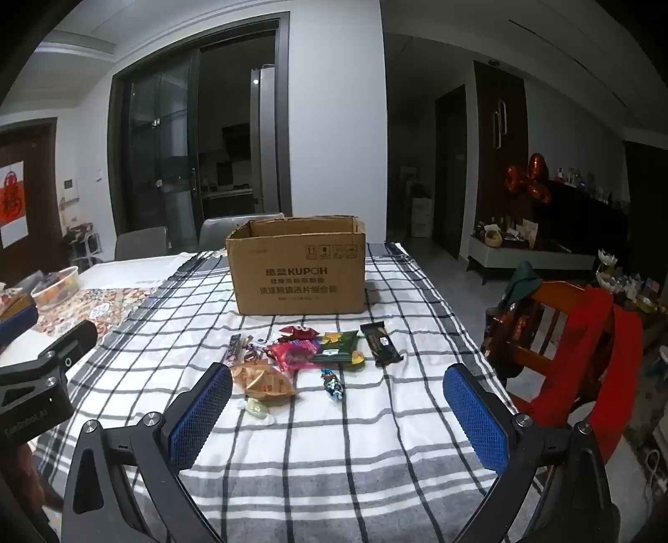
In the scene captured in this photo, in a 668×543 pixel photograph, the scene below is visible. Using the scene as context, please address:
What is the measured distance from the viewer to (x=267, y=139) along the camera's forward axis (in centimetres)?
147.0

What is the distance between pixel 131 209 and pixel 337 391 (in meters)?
2.31

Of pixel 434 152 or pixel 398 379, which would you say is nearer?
pixel 398 379

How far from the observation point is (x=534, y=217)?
6.933 feet

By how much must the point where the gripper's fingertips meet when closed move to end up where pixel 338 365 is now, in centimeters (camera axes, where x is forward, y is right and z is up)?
(21.8, 0.0, -7.1)

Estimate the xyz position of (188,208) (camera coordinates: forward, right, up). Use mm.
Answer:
(1621, -1109, 590)

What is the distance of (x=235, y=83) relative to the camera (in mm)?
2607

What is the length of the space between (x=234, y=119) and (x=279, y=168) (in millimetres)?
2565

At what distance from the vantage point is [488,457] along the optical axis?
2.34 inches

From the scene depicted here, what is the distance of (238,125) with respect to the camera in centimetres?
301.7

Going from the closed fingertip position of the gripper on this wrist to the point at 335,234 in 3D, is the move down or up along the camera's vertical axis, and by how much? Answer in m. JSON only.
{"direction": "up", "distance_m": 0.119}

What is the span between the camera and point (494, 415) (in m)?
0.07

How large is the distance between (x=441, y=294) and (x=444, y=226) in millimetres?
1517

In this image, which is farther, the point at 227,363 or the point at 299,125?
the point at 299,125

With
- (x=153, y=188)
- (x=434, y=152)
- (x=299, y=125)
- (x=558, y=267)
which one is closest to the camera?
(x=299, y=125)

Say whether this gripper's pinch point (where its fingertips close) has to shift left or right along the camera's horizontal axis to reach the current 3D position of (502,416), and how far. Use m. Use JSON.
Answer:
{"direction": "right", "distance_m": 0.053}

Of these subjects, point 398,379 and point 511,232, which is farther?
point 511,232

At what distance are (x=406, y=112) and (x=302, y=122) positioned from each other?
259.2 cm

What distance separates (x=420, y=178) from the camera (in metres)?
3.42

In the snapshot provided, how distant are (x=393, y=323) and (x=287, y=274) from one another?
0.20m

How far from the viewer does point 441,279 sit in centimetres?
232.6

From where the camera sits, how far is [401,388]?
0.989 feet

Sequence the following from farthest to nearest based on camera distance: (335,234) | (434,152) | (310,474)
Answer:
(434,152), (335,234), (310,474)

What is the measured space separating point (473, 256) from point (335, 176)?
1689mm

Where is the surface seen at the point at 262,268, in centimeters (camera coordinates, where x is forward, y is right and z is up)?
(41.9, -12.7, 3.3)

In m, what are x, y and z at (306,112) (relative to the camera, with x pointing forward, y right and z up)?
(1.279, -0.191, 1.055)

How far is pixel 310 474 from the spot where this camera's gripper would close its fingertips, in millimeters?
163
